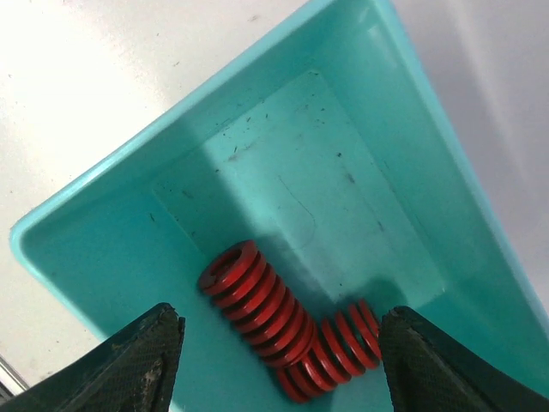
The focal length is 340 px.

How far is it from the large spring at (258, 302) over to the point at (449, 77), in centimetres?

12.6 centimetres.

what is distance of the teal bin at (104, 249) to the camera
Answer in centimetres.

11.2 centimetres.

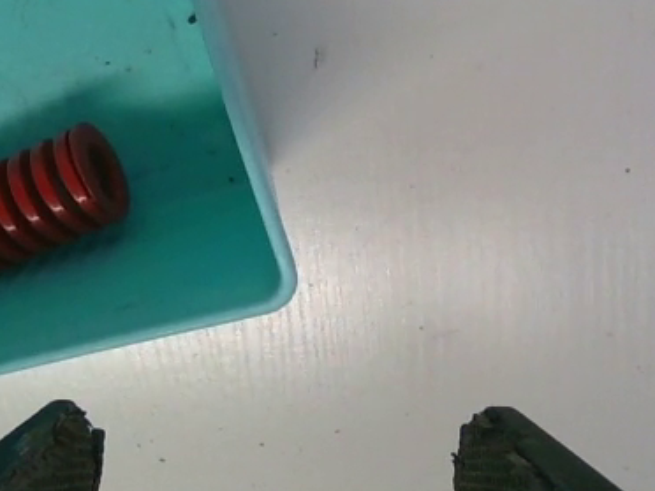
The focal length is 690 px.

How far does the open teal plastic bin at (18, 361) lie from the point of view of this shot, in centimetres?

14.9 centimetres.

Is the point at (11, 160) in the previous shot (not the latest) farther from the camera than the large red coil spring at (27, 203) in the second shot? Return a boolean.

False

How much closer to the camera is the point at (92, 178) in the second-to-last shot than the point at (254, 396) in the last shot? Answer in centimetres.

16.3 centimetres.

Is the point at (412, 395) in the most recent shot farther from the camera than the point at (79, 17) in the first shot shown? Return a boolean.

True

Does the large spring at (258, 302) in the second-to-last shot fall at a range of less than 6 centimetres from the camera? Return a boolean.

False

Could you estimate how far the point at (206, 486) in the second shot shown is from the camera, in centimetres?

25.6 centimetres.

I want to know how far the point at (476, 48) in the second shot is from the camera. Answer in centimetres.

20.2 centimetres.

